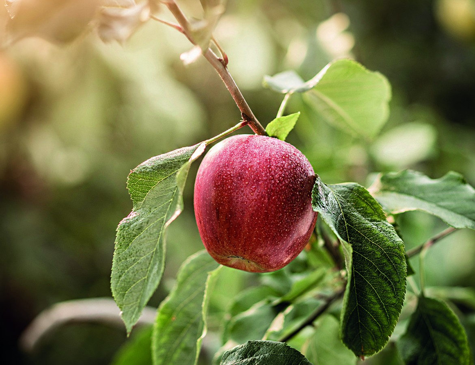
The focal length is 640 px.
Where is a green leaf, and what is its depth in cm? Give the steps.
Position in the image: (147, 229)
Edge pixels: (128, 331), (172, 151)
Size in pixels = √((172 − 128)² + (331 − 151)²) = 185 px
Actual size ≈ 10.1 cm
Depth = focal length × actual size ÷ size in pixels = 640 × 10.1 ÷ 185 = 34.9 cm
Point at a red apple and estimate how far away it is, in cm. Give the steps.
Position in the image: (254, 203)
Edge pixels: (251, 135), (258, 271)
Size in pixels = √((258 − 251)² + (271 − 135)²) = 136 px
Actual size ≈ 7.8 cm
Depth = focal length × actual size ÷ size in pixels = 640 × 7.8 ÷ 136 = 36.7 cm
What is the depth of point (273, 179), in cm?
36.2
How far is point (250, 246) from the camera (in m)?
0.366
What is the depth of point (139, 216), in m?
0.357
